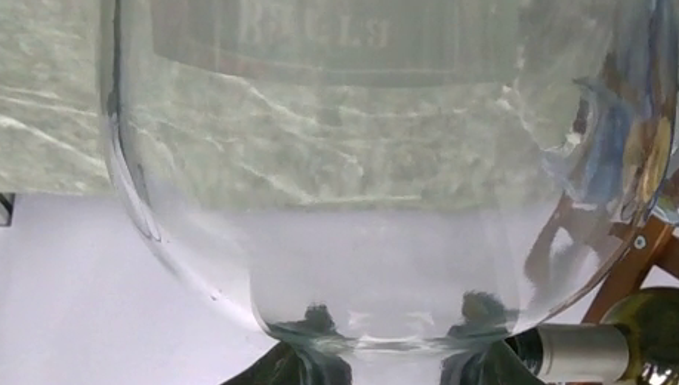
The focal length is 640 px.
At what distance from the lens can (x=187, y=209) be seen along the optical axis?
0.095 metres

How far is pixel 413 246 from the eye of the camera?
0.087m

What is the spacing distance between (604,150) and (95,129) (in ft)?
1.164

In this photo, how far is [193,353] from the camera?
514 mm

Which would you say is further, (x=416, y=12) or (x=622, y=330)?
(x=622, y=330)

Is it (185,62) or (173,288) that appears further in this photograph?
(173,288)

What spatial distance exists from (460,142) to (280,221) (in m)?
0.027

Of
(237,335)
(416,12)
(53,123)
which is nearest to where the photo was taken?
(416,12)

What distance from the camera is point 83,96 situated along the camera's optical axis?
363 mm

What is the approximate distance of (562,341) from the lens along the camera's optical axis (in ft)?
0.916

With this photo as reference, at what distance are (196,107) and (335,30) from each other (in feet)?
0.073

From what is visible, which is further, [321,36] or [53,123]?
[53,123]

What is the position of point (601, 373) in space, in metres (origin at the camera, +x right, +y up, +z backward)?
(0.127, -0.088, -0.293)

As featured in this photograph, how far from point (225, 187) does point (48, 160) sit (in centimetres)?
38.0

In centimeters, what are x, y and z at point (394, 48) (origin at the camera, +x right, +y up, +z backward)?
(0.7, 1.8, -8.2)

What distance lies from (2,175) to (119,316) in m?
0.134

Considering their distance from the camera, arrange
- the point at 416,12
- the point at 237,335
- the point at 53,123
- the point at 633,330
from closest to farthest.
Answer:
the point at 416,12 → the point at 633,330 → the point at 53,123 → the point at 237,335

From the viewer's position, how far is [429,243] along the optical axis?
87mm

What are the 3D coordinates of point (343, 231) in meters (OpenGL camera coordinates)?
(0.001, -0.005, -0.087)

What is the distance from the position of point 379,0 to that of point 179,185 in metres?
0.038

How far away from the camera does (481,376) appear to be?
0.328ft

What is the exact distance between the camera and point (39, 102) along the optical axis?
0.367m

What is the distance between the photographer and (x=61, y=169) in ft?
1.462
